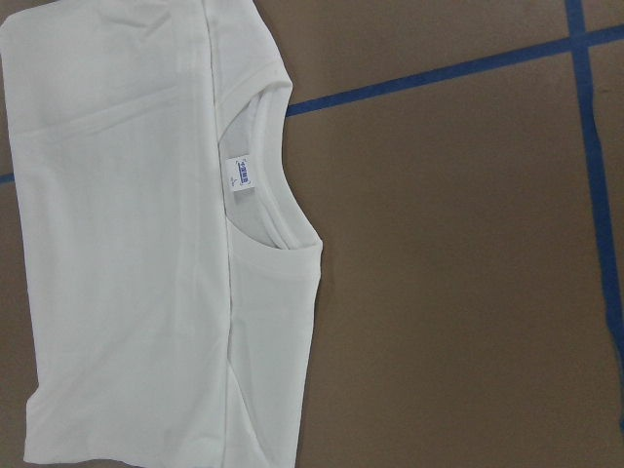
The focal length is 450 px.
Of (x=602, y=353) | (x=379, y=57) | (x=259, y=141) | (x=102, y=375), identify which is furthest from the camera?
(x=102, y=375)

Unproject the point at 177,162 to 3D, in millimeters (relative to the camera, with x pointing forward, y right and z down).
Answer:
(438, -131, -68)

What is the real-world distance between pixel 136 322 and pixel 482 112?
1.201 feet

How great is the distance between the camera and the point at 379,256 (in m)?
0.356

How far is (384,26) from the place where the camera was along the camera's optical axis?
0.365 m

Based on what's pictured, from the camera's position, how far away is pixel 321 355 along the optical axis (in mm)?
370

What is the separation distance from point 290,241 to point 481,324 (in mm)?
163

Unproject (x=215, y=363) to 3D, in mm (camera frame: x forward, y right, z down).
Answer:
(404, -87, 117)

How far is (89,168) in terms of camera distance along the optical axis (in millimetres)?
485

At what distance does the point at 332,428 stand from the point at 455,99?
274mm

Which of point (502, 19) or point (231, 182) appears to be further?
point (231, 182)

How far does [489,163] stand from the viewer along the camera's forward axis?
1.078ft

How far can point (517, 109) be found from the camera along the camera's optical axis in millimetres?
323

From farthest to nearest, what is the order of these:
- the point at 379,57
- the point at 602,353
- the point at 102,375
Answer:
1. the point at 102,375
2. the point at 379,57
3. the point at 602,353

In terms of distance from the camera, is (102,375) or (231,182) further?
(102,375)

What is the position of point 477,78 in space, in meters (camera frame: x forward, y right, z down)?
(0.335, 0.122, -0.115)

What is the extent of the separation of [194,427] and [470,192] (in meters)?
0.313

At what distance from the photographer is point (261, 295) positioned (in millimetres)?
391

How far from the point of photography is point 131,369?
442 mm

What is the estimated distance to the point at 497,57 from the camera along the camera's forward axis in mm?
331

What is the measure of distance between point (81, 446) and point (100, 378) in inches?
3.00

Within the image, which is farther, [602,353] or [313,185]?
[313,185]

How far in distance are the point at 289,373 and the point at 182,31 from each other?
0.341m
